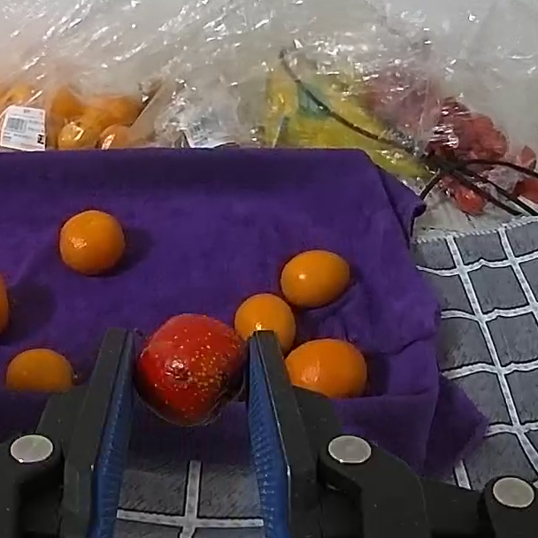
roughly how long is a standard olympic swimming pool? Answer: about 50 metres
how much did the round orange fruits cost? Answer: i can't tell what they cost from the photo.
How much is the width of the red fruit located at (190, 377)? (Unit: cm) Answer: 2.4 centimeters.
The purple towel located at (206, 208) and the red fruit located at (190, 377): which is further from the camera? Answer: The purple towel.
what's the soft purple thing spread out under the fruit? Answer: a purple cloth or towel
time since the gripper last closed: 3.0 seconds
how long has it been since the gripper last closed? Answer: it's been 3.0 seconds since the gripper last closed.
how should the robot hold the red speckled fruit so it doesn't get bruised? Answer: with a gentle, steady grip
